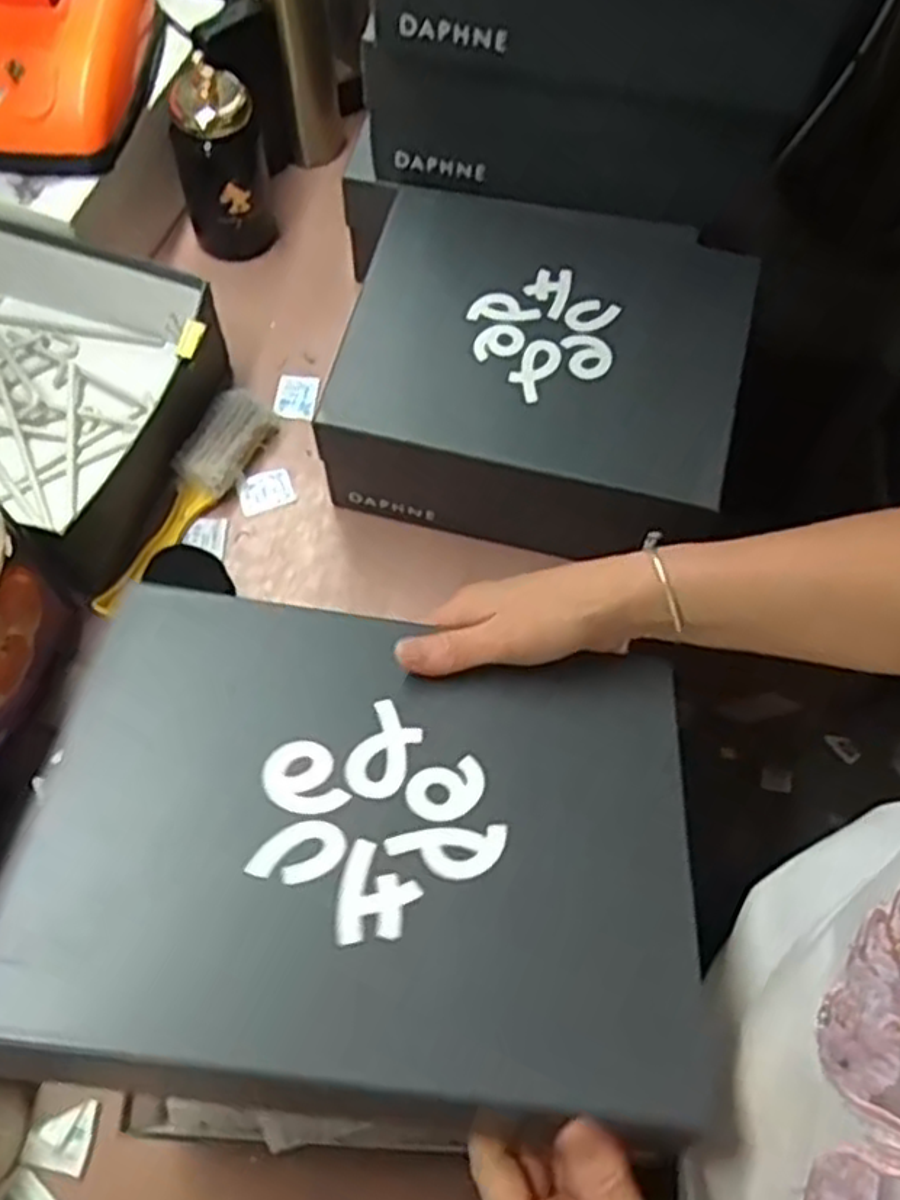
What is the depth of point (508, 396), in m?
0.675
